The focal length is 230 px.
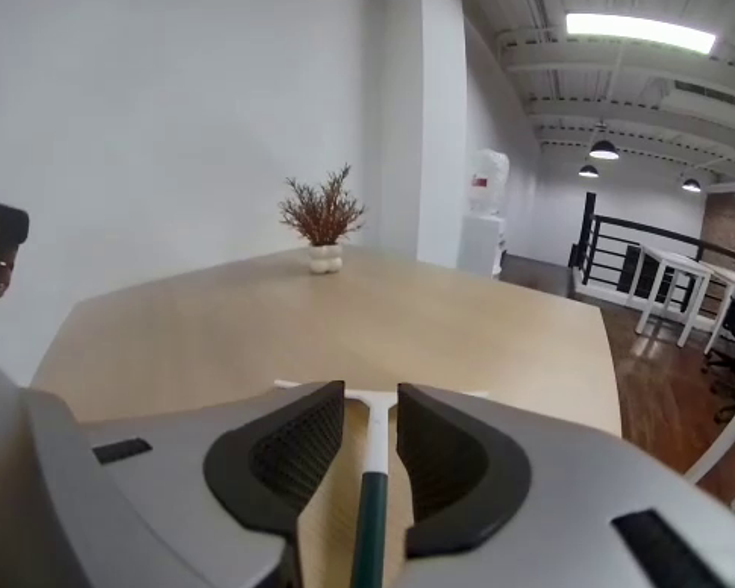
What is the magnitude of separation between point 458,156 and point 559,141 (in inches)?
205.18

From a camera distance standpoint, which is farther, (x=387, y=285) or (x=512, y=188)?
(x=512, y=188)

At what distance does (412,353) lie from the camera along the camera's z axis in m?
0.338

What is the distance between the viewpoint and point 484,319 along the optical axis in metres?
0.421

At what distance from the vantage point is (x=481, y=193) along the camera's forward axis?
4.607ft

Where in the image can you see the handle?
[367, 519]

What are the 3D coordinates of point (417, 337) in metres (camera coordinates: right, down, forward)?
(0.083, 0.073, 0.376)

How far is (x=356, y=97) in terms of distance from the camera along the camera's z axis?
0.828m

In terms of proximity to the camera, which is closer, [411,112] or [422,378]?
[422,378]

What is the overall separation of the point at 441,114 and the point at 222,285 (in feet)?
4.010

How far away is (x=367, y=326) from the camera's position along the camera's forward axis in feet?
1.334

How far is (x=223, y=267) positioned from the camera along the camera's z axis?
0.703 meters

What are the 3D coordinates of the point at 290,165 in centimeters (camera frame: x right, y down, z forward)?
(-30.4, -48.8, 77.3)

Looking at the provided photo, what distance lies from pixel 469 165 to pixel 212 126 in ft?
5.228

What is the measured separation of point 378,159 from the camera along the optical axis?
1.052 meters

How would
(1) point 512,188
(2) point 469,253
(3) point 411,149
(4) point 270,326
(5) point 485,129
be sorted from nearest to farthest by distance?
(4) point 270,326 → (3) point 411,149 → (2) point 469,253 → (5) point 485,129 → (1) point 512,188

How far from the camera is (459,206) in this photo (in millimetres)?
1317

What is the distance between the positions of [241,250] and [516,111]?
413.9 cm
